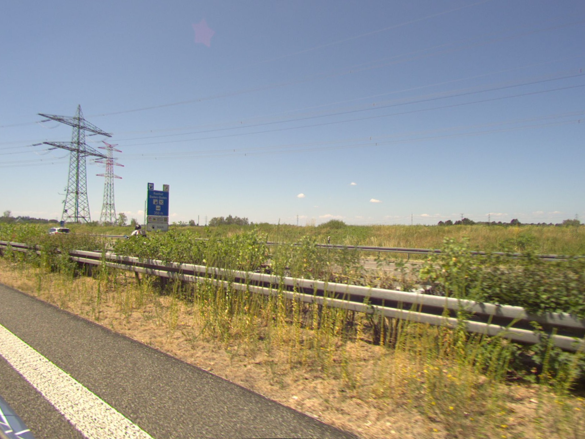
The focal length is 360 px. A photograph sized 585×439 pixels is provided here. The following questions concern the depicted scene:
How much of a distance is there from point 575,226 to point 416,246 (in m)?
9.23

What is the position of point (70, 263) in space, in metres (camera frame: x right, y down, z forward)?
(-6.19, 1.21, 10.01)

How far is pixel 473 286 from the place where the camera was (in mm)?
3910

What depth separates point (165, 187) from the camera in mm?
47871

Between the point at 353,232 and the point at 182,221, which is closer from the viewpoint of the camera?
the point at 182,221

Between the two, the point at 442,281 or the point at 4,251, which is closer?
the point at 442,281

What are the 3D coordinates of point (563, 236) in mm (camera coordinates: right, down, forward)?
(15761, 989, 21660)

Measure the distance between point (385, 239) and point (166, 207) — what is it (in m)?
31.1

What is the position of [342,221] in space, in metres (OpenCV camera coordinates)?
(4.48, 0.16, 32.87)

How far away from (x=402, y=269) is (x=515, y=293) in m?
1.50

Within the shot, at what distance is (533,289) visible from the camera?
3.21 m

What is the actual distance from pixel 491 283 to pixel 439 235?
2426 cm

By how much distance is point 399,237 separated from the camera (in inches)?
1080

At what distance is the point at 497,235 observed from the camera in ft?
78.2

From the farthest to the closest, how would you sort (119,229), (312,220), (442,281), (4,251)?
(119,229), (312,220), (4,251), (442,281)

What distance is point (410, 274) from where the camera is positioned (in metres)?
4.58

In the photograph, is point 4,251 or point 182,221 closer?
point 182,221

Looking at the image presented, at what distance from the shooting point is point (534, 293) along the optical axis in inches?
127

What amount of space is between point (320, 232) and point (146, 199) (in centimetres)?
2487

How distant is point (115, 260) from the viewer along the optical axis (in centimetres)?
834

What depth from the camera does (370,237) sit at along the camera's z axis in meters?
28.8

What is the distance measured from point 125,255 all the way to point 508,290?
713 cm

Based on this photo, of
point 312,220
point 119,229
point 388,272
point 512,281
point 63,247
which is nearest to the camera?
point 512,281
